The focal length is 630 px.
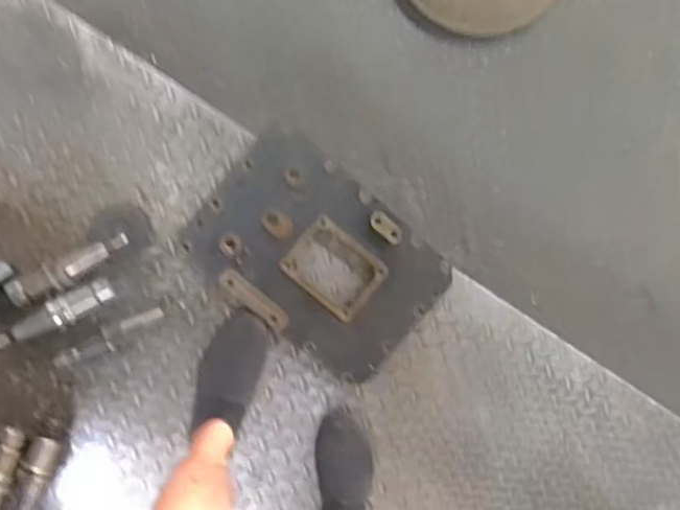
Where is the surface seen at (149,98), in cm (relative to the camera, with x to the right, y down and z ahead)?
(-28.6, -23.5, 94.2)

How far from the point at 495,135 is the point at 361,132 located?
0.927 feet

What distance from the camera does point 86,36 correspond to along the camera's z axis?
3.044 feet

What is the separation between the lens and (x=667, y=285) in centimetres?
142.9

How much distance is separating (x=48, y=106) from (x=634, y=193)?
3.907ft

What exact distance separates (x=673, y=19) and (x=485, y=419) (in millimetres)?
962

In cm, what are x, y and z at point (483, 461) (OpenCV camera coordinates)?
(23.9, 34.6, 107.1)

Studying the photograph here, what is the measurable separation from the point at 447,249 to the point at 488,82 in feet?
1.177

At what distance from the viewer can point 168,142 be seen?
959mm

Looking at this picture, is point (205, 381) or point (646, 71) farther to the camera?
point (646, 71)

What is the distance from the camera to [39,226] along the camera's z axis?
955 millimetres

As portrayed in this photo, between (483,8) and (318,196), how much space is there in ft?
1.955

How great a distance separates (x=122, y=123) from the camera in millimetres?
953

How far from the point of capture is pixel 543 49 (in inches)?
52.67

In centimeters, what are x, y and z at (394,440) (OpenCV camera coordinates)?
(9.0, 31.0, 106.3)

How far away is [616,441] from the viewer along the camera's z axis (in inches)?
43.11

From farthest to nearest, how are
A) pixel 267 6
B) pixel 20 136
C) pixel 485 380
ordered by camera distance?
pixel 267 6 → pixel 485 380 → pixel 20 136

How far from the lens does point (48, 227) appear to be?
3.139 feet

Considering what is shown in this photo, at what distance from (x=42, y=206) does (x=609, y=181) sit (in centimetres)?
113.7

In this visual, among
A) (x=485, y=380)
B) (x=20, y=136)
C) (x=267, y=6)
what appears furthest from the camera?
(x=267, y=6)

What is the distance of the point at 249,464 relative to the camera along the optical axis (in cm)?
103.5

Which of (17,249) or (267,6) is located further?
(267,6)

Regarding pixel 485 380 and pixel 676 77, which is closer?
pixel 485 380
